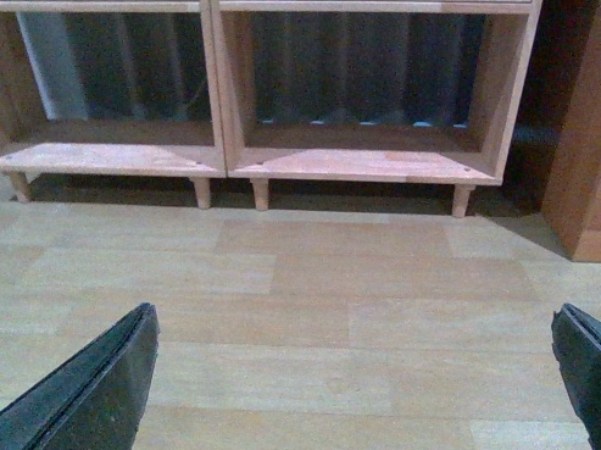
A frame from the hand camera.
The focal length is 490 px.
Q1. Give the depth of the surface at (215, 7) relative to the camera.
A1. I'd estimate 89.7 cm.

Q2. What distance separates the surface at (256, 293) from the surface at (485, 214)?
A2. Approximately 56.5 cm.

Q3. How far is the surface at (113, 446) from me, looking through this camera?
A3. The depth is 8.5 cm.

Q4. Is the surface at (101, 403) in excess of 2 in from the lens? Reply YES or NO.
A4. YES

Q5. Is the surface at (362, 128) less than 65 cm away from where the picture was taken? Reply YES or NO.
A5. NO

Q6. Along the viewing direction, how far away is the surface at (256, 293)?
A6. Approximately 90.8 cm.

